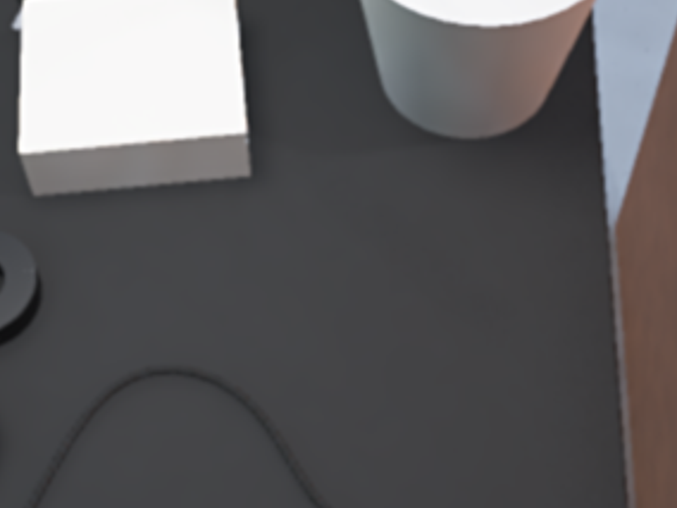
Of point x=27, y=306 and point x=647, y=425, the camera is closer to point x=27, y=306.
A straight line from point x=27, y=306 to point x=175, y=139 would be 4.9 inches long.
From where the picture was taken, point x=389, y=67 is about 31.8 inches away.
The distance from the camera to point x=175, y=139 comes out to 30.9 inches.
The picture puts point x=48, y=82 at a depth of 31.7 inches.
